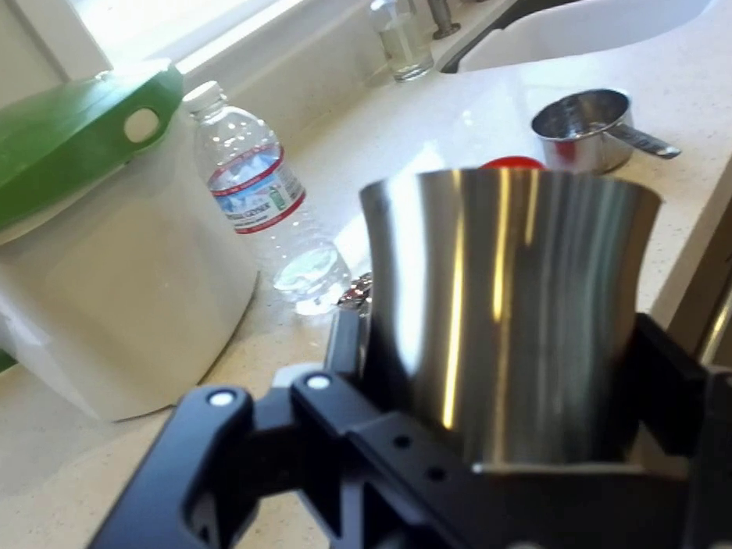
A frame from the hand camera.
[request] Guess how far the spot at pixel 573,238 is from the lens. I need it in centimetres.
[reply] 11.9
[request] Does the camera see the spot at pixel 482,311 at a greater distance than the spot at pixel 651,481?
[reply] yes
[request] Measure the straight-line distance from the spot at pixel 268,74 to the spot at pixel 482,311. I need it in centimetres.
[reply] 81.1
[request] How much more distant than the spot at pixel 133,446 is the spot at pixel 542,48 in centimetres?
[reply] 53.1
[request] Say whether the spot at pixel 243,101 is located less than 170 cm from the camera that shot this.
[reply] yes
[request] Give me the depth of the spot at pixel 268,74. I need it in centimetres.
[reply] 85.3
